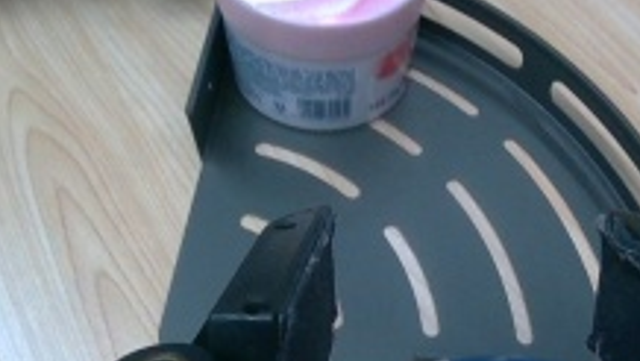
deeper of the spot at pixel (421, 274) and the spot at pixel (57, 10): The spot at pixel (57, 10)
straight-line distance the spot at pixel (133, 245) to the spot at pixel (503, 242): 6.5 in
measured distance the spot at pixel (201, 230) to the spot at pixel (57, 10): 6.5 in
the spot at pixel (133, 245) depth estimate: 11.4 in
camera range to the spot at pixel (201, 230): 11.5 in
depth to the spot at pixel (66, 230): 11.6 in
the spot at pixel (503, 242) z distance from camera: 11.3 in
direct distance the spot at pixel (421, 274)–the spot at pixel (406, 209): 1.3 in
